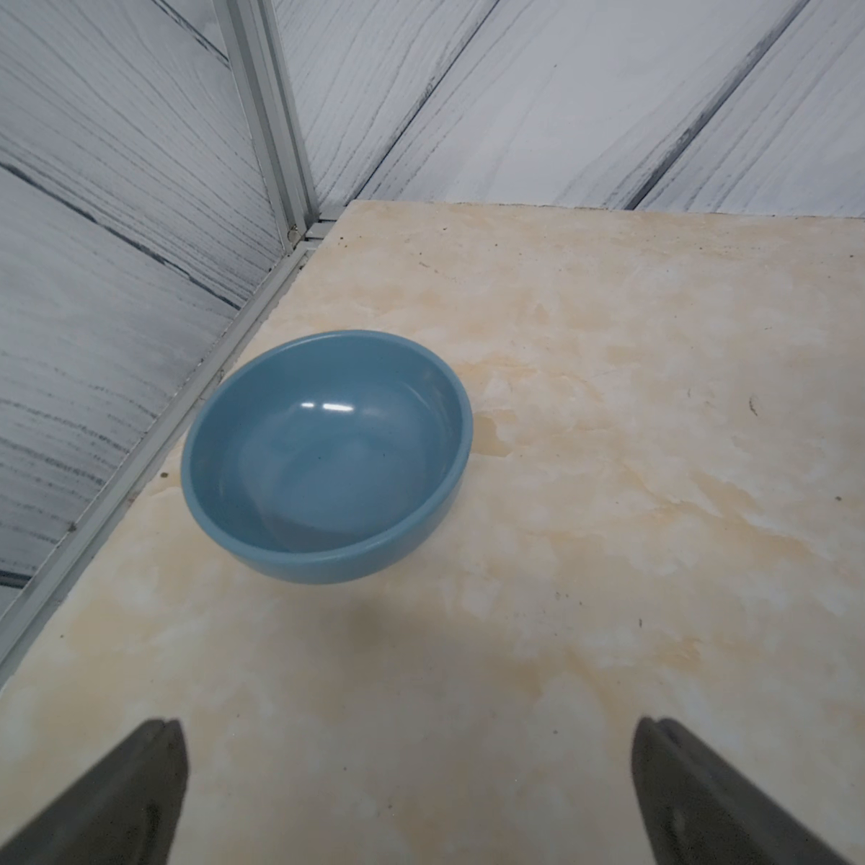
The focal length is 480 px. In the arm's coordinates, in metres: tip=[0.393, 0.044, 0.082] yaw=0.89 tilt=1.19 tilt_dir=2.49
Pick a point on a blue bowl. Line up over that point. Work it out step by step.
Blue bowl: pixel (331, 437)
Going straight down, the gripper lands at: (412, 794)
Gap right in the picture ≈ -0.034 m
Gap up in the picture ≈ 0.134 m
Picture right, in the arm's axes = (cos(yaw), sin(yaw)) = (cos(0.89), sin(0.89)) = (0.629, 0.777)
Picture up, in the arm's axes = (-sin(yaw), cos(yaw)) = (-0.777, 0.629)
Move = gap right × picture right + gap up × picture up = -0.034 × (0.629, 0.777) + 0.134 × (-0.777, 0.629) = (-0.126, 0.058) m
New position = tip + move = (0.393, 0.044) + (-0.126, 0.058) = (0.267, 0.102) m
Distance to move = √((-0.126)² + 0.058²) = 0.139 m
Already lined up (within 0.02 m)? 0.139 ≥ 0.02, so no
